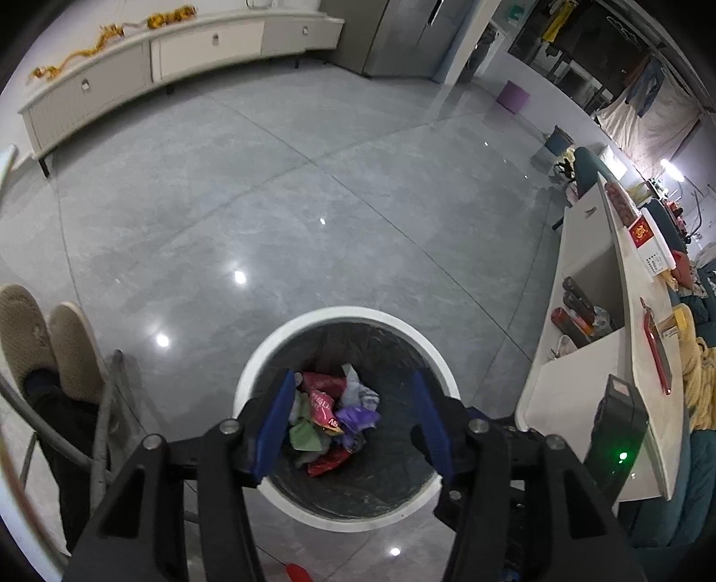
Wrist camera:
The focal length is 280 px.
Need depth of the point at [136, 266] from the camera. 49.9 centimeters.
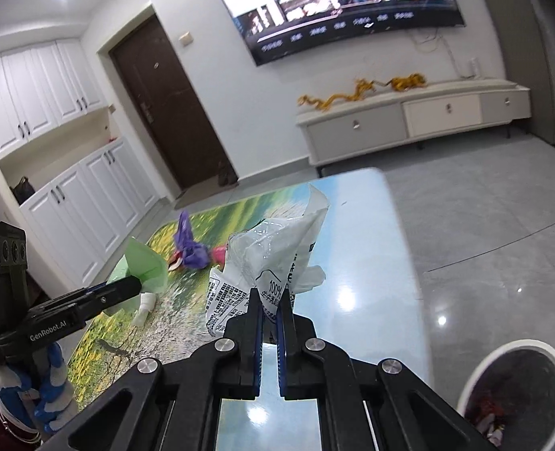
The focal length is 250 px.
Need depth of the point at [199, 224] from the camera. 54.5 centimeters.
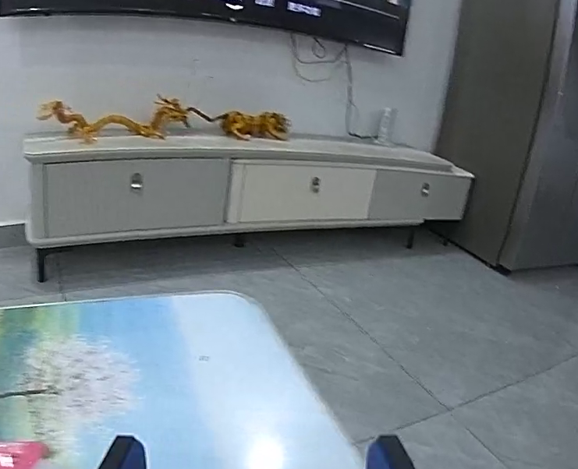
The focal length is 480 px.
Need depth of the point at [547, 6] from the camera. 167.4 centimeters.
